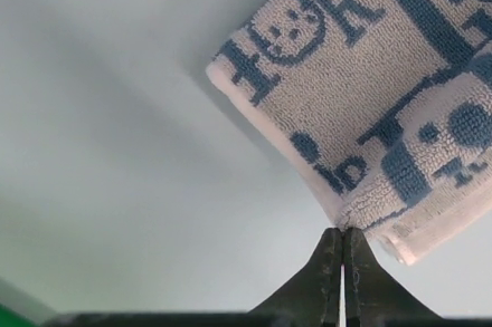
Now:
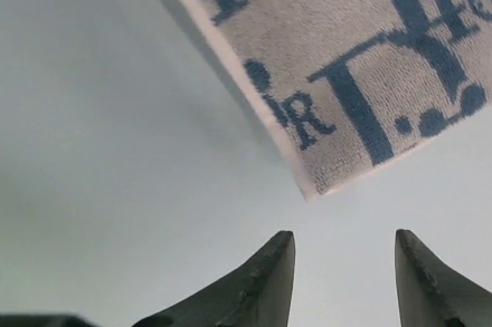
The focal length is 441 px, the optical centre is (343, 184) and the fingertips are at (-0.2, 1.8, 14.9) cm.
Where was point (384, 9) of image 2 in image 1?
[423, 53]
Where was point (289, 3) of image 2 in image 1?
[322, 70]
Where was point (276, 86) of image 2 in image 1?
[325, 154]
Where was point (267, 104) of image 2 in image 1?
[320, 174]
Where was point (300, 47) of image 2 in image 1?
[343, 111]
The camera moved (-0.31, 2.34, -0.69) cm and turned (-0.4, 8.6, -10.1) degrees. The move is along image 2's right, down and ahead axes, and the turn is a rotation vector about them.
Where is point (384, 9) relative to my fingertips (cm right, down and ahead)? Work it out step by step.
In image 1: (423, 53)
Lens distortion: small
Corrected for the turn = (423, 53) rotated by (0.4, -8.6, 10.1) degrees = (378, 62)
Shift in y = 62 - 9 = 53 px
Pixels from centre = 62 - 184 = -122 px
Depth = (focal length × move down - pixels from centre × move ahead) / shift = (441 × 2.34 - (-122) × (-0.69)) / 53 = (1031.94 - 84.18) / 53 = 947.76 / 53 = 17.9 cm
Right of the camera = (x - centre x) × depth / focal length = (384 - 343) × 17.9 / 441 = 1.7 cm
Down from the camera = (y - centre y) × depth / focal length = (9 - 184) × 17.9 / 441 = -7.1 cm
Offset = (right, down, depth) - fingertips = (1.7, -7.1, 17.9) - (-0.2, 1.8, 14.9) = (1.9, -8.9, 3.0) cm
Between the fingers? no
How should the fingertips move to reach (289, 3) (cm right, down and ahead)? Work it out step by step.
In image 1: (322, 70)
Lens distortion: small
Corrected for the turn = (322, 70) rotated by (0.4, -8.6, 10.1) degrees = (276, 57)
Shift in y = 57 - 3 = 54 px
Pixels from centre = 57 - 184 = -127 px
Depth = (focal length × move down - pixels from centre × move ahead) / shift = (441 × 2.34 - (-127) × (-0.69)) / 54 = (1031.94 - 87.63) / 54 = 944.31 / 54 = 17.5 cm
Right of the camera = (x - centre x) × depth / focal length = (289 - 343) × 17.5 / 441 = -2.1 cm
Down from the camera = (y - centre y) × depth / focal length = (3 - 184) × 17.5 / 441 = -7.2 cm
Offset = (right, down, depth) - fingertips = (-2.1, -7.2, 17.5) - (-0.2, 1.8, 14.9) = (-1.9, -9.0, 2.6) cm
Between the fingers? no
